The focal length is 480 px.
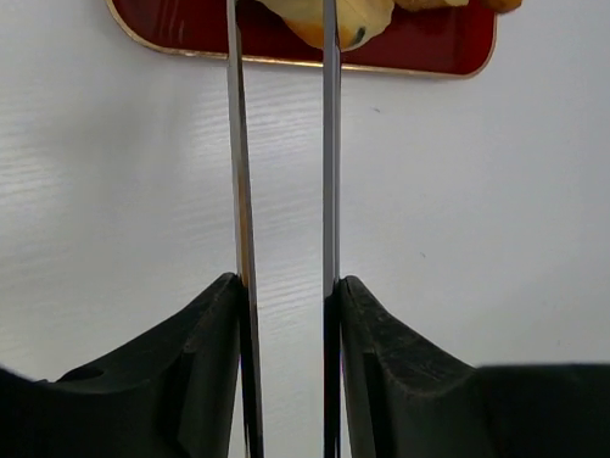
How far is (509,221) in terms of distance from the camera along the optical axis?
1.185 feet

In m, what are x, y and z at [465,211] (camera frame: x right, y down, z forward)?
(0.116, -0.013, 0.341)

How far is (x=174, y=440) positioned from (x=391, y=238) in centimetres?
25.6

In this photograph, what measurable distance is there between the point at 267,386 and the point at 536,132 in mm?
271

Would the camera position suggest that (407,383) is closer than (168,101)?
Yes

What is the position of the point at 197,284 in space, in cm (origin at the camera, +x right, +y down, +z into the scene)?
(-6.0, 3.1, 26.7)

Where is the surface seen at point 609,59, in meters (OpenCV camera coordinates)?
(0.249, -0.139, 0.383)

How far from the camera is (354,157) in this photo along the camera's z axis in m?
0.297

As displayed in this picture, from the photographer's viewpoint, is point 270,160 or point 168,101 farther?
point 270,160

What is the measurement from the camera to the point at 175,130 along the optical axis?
9.87 inches

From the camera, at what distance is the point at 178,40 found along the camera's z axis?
0.775 feet

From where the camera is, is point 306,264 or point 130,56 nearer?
point 130,56

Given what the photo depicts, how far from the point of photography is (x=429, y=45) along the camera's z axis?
0.300 metres

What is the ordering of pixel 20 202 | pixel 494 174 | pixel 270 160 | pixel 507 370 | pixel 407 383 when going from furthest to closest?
pixel 494 174, pixel 270 160, pixel 20 202, pixel 407 383, pixel 507 370

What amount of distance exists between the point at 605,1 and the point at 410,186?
23.3cm

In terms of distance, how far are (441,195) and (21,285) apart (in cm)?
25.8

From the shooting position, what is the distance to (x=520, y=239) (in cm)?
36.8

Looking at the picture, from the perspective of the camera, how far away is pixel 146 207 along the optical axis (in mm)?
250

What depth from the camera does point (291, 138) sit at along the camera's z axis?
0.278m

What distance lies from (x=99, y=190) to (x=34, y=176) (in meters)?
0.029

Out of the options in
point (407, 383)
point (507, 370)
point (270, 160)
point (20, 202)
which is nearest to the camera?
point (507, 370)

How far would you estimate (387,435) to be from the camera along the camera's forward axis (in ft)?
0.197

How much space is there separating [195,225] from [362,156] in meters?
0.112
